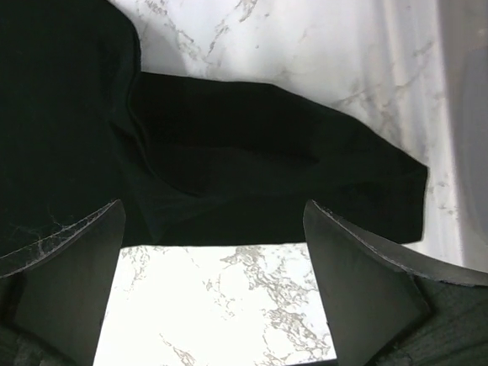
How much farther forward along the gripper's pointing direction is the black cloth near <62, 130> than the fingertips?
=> Roughly 4in.
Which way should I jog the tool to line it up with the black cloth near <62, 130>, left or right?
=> The answer is left.
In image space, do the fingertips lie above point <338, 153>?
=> No.
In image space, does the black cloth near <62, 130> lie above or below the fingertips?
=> The black cloth near <62, 130> appears above the fingertips in the photo.
